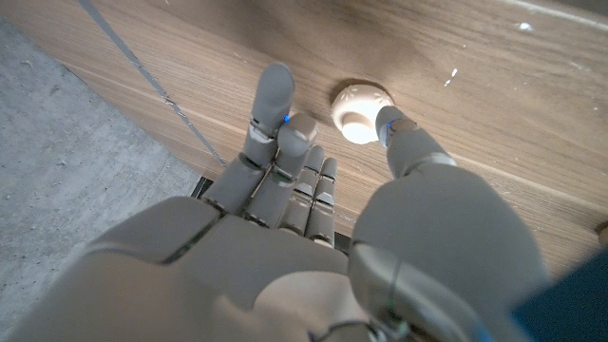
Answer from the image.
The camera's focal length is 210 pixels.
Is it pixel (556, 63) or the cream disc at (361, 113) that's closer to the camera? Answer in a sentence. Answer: In this photo, of pixel (556, 63) and the cream disc at (361, 113), the one closer to the camera is pixel (556, 63).
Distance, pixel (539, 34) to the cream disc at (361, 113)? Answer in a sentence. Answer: The actual distance between pixel (539, 34) and the cream disc at (361, 113) is close to 9.0 cm.
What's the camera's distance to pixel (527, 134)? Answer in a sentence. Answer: Seen from the camera, pixel (527, 134) lies at a depth of 14.1 cm.
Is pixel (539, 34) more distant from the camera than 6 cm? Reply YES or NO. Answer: YES
